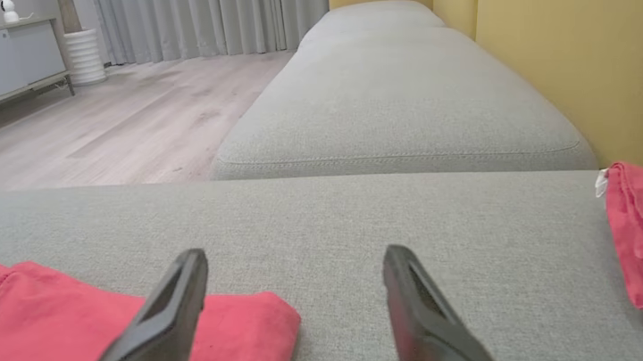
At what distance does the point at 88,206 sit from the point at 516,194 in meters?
0.410

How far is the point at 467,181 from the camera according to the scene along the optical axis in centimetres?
43.7

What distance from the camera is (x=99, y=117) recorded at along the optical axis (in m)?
2.304

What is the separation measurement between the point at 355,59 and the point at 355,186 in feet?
2.178

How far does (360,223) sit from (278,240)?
0.067 metres

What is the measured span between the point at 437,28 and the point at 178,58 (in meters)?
2.950

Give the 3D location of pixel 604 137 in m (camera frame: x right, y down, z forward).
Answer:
(0.393, -0.058, 0.645)

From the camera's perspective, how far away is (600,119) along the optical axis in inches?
25.93

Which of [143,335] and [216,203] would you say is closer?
[143,335]

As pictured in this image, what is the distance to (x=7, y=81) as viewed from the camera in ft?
7.678

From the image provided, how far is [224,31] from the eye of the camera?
12.204 ft

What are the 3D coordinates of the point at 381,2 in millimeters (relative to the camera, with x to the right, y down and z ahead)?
(319, -955, 2502)

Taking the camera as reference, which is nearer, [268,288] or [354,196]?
[268,288]

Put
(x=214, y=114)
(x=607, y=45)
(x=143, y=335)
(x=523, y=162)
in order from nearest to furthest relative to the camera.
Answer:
(x=143, y=335) < (x=523, y=162) < (x=607, y=45) < (x=214, y=114)

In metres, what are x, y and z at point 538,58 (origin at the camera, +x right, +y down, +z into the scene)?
(0.425, -0.239, 0.921)

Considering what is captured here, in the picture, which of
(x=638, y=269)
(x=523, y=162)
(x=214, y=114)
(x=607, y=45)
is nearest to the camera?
(x=638, y=269)

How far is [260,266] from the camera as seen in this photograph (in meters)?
0.304

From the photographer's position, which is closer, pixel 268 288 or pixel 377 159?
pixel 268 288

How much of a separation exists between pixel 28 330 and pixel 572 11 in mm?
877

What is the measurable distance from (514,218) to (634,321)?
0.390 ft

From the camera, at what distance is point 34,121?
236.9 centimetres

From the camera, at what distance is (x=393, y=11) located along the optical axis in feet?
6.636

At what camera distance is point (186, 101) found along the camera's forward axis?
2.460m
